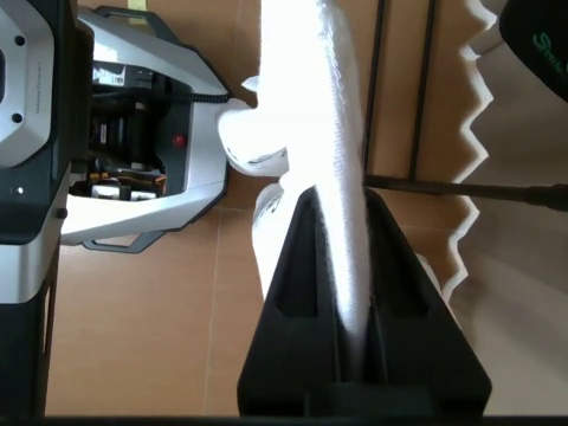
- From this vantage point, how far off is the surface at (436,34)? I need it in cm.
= 114.2
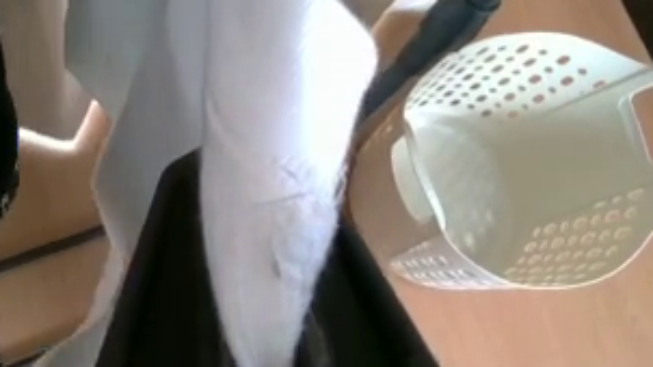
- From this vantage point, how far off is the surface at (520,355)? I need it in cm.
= 131.0
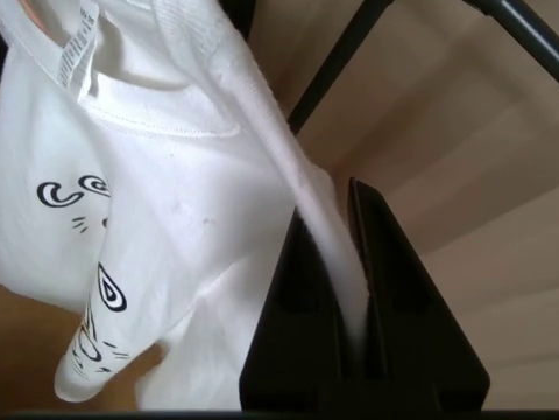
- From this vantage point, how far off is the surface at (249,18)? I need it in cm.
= 72.0
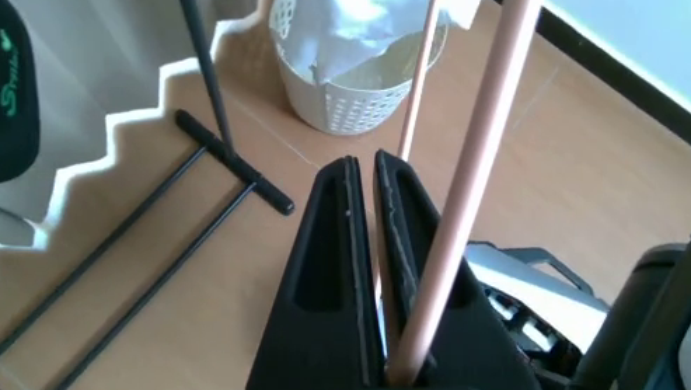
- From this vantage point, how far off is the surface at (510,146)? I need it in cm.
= 129.5
